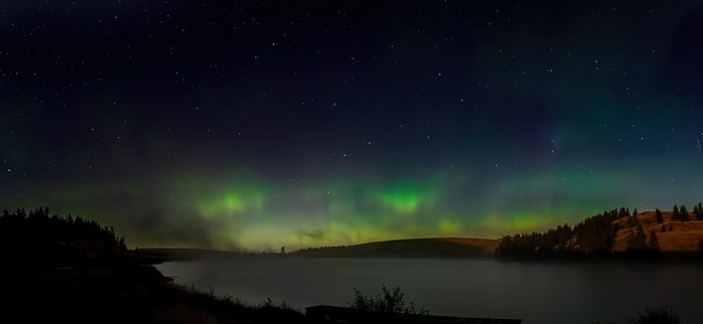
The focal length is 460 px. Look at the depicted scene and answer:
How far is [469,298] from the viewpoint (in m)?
73.4

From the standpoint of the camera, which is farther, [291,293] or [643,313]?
[291,293]

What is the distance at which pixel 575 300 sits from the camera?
7106 cm

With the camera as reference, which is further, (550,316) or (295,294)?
(295,294)

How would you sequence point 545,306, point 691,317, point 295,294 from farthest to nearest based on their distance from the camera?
point 295,294
point 545,306
point 691,317

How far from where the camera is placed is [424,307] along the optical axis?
197ft

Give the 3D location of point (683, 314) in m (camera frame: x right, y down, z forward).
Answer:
(38.00, 17.42, 53.00)

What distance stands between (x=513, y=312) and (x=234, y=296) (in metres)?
36.4

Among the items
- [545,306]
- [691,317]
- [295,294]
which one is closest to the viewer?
[691,317]

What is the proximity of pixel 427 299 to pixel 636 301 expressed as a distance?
31.1m

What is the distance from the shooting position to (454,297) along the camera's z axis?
243ft

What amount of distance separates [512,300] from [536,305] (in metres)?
6.67

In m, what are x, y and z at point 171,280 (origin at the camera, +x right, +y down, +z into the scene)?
(-28.87, 18.89, 74.12)

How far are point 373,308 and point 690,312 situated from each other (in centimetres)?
5425

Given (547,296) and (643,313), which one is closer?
(643,313)

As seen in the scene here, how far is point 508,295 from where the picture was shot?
78.5 meters

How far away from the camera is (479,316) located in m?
50.8

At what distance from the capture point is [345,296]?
72062mm

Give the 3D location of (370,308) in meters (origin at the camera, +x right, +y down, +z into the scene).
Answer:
(0.71, 5.60, 17.75)

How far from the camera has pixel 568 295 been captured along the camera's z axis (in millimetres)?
78312

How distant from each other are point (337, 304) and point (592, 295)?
156 ft

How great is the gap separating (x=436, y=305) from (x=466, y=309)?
16.6 ft

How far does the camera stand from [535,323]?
1877 inches
